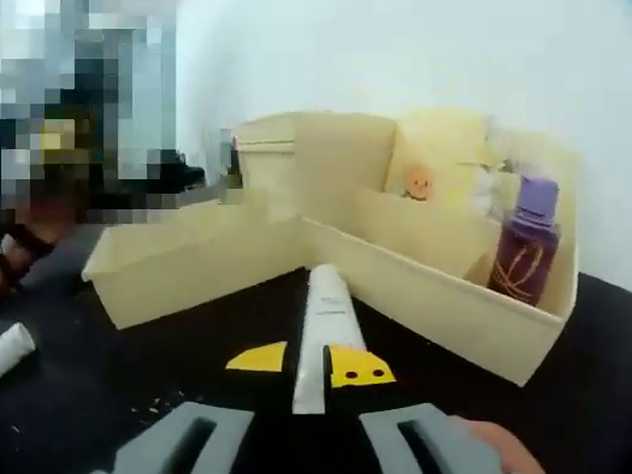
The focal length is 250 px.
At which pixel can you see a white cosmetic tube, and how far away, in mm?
(323, 329), 132 mm

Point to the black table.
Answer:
[122,396]

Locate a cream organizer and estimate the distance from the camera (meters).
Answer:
(328, 161), 0.226 meters

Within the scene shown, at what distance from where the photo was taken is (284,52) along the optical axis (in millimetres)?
479

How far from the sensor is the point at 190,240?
0.281 meters

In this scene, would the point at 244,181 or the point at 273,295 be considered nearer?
the point at 273,295

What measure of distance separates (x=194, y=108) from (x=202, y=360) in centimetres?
146.0

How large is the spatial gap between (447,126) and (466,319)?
184 mm

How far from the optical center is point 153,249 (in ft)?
0.838

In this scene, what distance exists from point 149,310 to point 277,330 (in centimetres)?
10.7

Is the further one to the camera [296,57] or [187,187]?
[187,187]

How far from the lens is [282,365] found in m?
0.088

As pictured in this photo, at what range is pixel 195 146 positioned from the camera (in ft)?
4.370

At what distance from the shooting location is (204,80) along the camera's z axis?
3.164ft

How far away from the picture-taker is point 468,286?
0.116 meters

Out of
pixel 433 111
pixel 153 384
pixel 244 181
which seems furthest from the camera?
pixel 244 181

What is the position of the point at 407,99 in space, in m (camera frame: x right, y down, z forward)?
(0.134, -0.199, 0.313)

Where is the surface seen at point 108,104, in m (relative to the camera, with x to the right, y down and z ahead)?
(-1.157, -0.728, 0.913)

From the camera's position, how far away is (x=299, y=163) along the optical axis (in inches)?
8.23

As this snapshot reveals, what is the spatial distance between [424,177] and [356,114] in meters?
0.092

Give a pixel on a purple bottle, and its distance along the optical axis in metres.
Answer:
(529, 253), 0.105 metres
